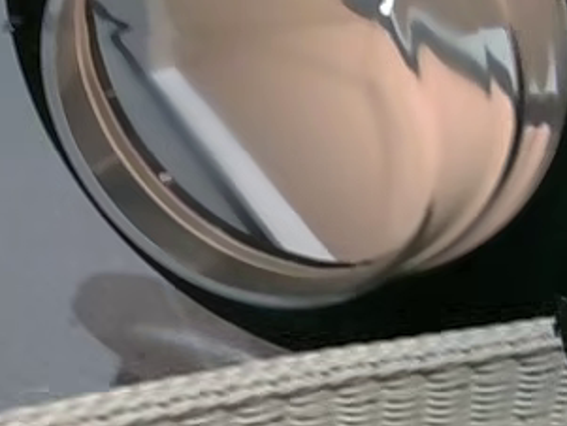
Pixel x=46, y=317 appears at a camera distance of 81 centimetres.
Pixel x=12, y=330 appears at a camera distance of 79 centimetres.
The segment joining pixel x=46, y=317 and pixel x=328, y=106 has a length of 55 centimetres.
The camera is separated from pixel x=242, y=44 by 38 centimetres.
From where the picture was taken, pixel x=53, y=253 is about 89 centimetres away.
